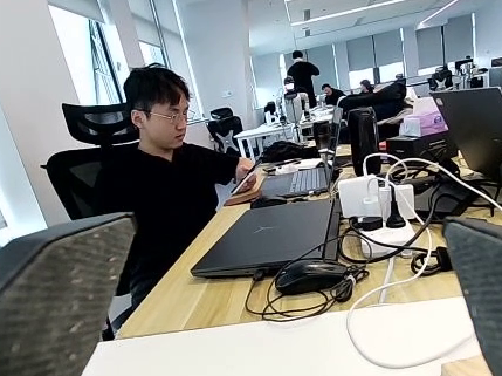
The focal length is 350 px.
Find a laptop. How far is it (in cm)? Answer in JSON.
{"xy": [248, 241], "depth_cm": 72.2}
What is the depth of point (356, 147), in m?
1.137
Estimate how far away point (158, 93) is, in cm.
113.2
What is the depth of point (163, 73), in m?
1.144
